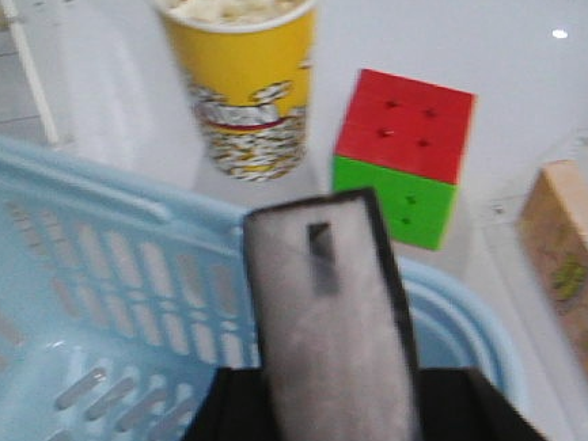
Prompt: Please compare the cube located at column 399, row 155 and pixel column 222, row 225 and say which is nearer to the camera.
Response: pixel column 222, row 225

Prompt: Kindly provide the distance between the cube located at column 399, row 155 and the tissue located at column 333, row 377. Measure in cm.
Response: 36.8

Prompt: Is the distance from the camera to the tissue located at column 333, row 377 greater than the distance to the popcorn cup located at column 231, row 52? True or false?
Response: false

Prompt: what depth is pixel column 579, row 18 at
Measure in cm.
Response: 67.0

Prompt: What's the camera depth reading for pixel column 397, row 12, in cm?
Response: 66.9

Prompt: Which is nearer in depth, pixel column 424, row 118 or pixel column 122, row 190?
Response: pixel column 122, row 190

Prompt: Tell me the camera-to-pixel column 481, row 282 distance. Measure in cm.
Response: 50.3

